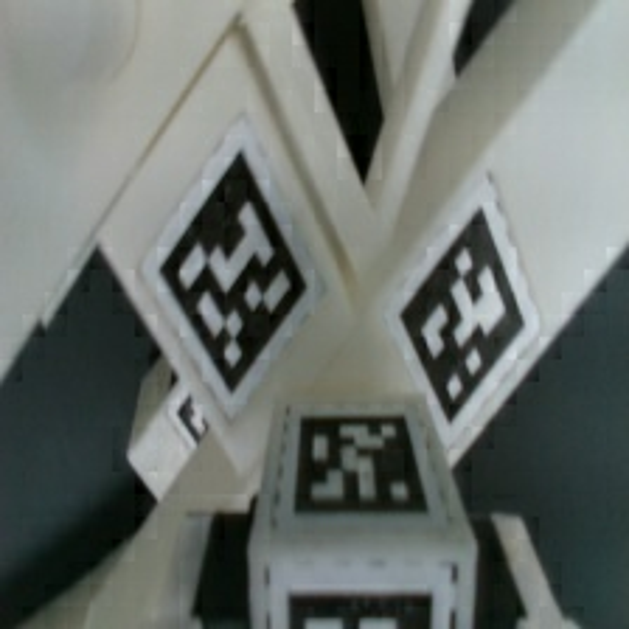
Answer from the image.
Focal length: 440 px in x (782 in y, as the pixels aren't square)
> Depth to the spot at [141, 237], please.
~9.4 cm
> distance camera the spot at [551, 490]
~22.4 cm
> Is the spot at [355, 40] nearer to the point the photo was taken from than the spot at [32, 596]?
yes
